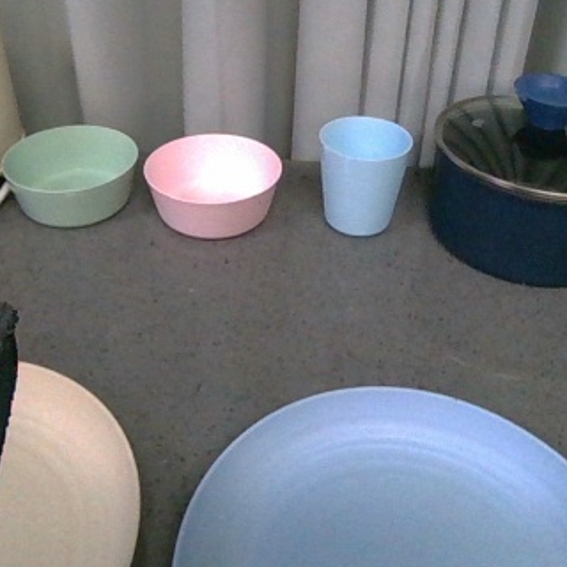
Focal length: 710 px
If a hook dragged the cream plate at (62, 527) horizontally until it lined up with the picture's centre, would it move left or right?
A. left B. right
B.
In the picture, is moving to the cream plate at (62, 527) from the centre a move away from or towards the left edge?
A. away from B. towards
B.
